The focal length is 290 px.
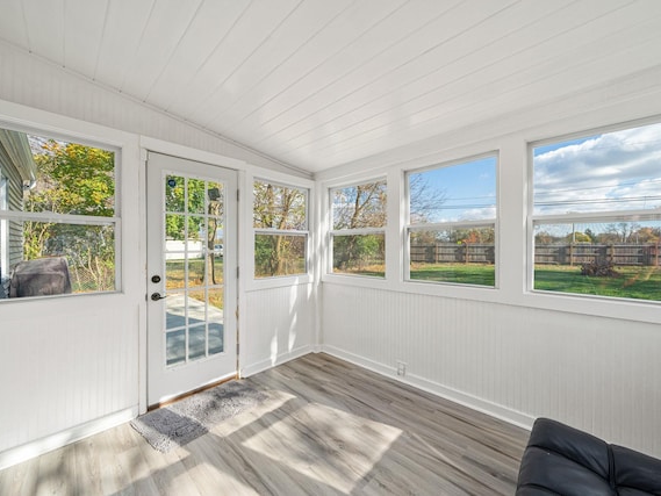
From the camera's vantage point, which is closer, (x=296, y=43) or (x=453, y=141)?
(x=296, y=43)

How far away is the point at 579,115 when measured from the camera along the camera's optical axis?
6.38 feet

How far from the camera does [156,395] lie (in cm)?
240

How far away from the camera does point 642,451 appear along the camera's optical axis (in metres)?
1.77

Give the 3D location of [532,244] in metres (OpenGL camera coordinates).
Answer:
(1.53, 0.03, -2.23)

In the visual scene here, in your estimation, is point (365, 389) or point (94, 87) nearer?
point (94, 87)

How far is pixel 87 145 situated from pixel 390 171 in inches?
101

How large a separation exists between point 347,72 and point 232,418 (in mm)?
2591

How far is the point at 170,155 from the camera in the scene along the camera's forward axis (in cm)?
248

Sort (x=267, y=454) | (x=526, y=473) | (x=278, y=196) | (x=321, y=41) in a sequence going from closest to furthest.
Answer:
(x=526, y=473), (x=321, y=41), (x=267, y=454), (x=278, y=196)

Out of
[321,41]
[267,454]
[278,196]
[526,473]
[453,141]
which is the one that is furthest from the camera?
[278,196]

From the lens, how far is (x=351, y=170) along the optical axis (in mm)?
3330

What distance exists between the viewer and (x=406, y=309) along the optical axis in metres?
2.88

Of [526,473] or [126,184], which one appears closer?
[526,473]

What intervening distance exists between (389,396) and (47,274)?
2794mm

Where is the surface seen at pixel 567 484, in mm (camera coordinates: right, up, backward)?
(883, -884, -1103)

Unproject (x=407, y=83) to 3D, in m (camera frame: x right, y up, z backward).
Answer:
(0.48, 1.04, -1.85)

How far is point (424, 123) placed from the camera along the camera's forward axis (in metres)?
2.36

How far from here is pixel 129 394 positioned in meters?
2.24

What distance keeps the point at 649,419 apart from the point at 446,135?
2.32 m

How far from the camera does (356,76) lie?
180 cm

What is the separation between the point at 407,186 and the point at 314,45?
5.65ft

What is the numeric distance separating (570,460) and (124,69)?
3.29 metres
